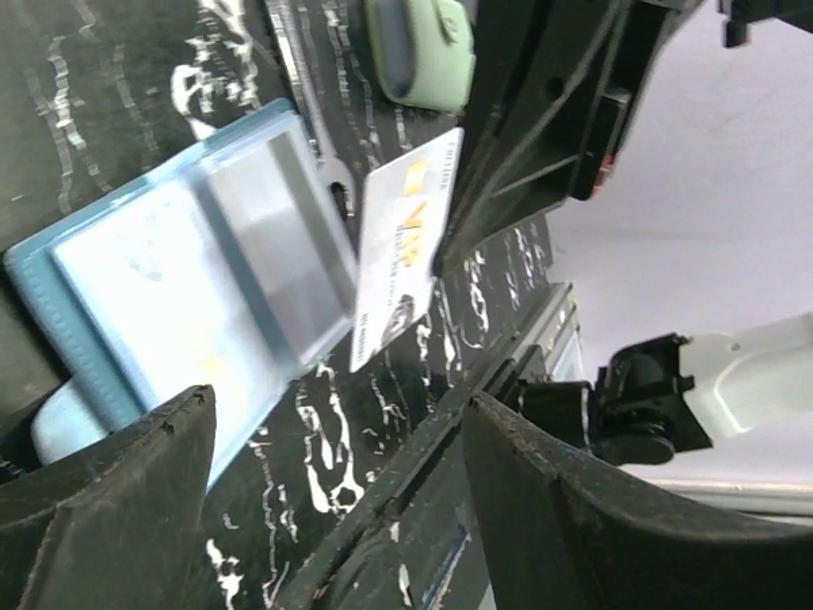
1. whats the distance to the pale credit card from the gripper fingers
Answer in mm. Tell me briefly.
Estimated at 86 millimetres.
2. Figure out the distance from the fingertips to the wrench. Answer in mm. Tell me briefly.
207 millimetres away.
